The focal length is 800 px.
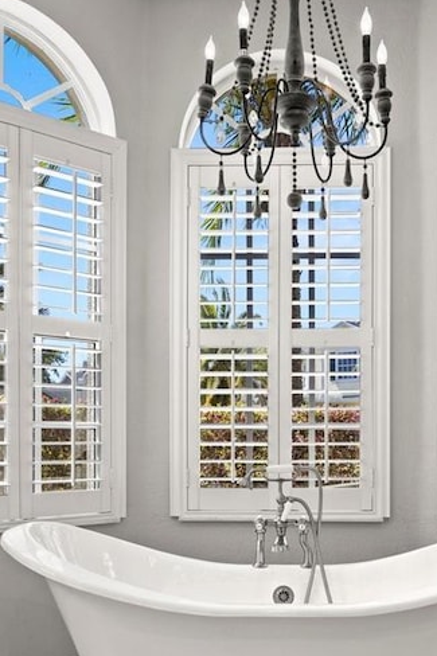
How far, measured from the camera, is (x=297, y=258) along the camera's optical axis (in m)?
3.65

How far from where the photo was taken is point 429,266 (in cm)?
360

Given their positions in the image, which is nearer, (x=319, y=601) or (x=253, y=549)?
(x=319, y=601)

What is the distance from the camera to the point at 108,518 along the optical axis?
3474 mm

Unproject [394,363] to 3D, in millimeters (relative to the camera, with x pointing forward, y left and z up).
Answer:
(3582, -798, -163)

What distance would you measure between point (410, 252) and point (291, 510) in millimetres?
1282

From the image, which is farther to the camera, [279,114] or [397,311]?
[397,311]

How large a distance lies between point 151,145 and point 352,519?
193 centimetres

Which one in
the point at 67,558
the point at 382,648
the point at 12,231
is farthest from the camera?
the point at 12,231

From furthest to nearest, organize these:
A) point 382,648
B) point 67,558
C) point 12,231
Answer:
point 12,231
point 67,558
point 382,648

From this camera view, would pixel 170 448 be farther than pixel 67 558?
Yes

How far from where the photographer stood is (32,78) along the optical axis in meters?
3.69

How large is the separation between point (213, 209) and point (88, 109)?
72 centimetres

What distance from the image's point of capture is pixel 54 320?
3.43 metres

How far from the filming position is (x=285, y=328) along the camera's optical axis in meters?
3.60

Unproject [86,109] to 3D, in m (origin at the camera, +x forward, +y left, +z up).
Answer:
(3.84, 0.58, 0.96)

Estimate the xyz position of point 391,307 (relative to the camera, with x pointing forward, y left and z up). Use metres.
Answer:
(3.61, -0.78, 0.09)

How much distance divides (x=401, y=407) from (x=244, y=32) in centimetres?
187

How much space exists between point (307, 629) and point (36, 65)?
269cm

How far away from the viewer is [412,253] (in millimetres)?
3635

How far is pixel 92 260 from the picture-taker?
361 centimetres

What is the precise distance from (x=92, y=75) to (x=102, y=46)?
0.45 ft

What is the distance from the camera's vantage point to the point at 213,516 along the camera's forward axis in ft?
11.5
